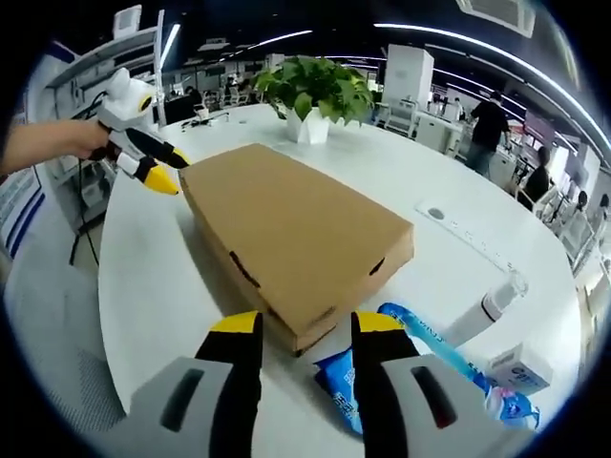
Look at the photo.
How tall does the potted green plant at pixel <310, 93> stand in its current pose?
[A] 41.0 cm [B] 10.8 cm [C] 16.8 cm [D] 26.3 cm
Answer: [D]
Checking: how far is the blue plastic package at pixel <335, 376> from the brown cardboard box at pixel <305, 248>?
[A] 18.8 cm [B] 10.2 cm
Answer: [B]
